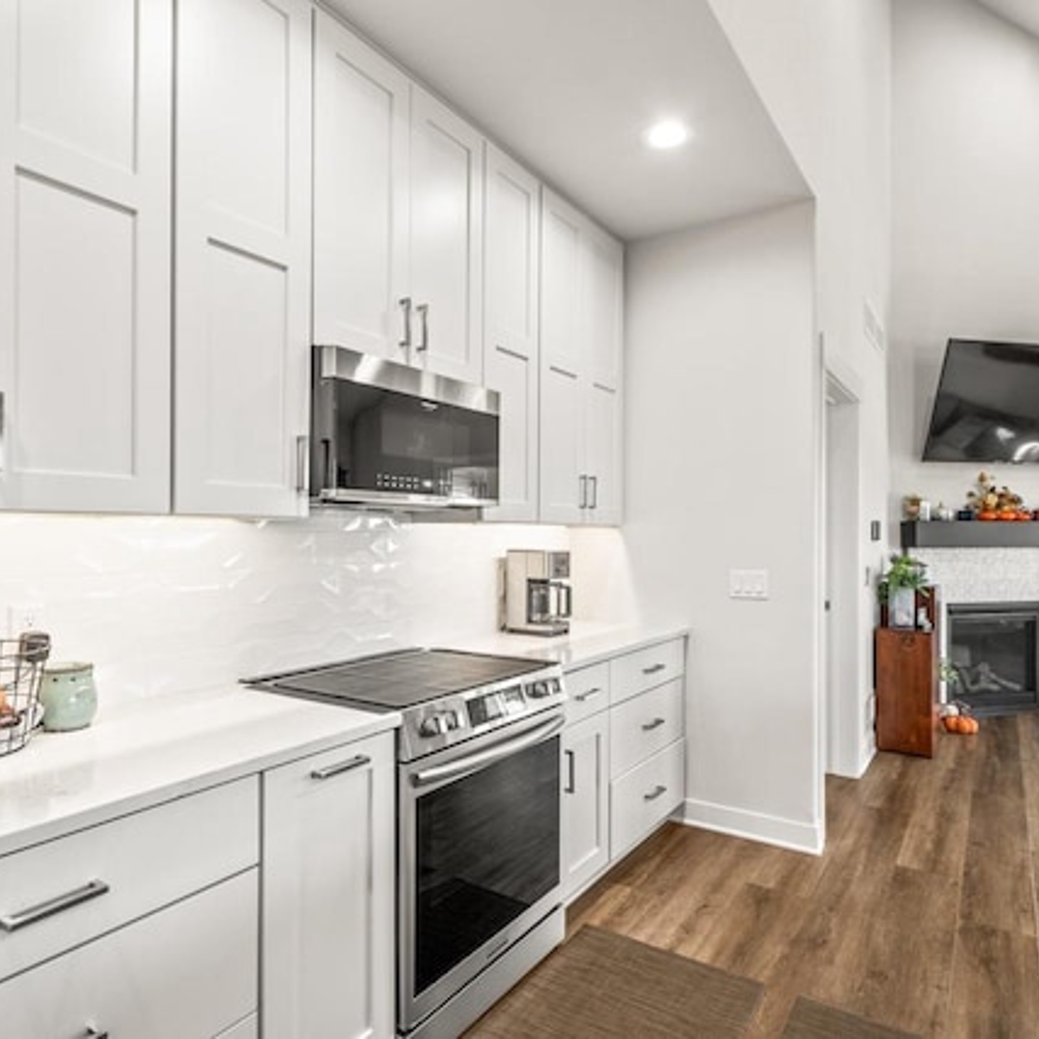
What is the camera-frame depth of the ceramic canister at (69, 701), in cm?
166.3
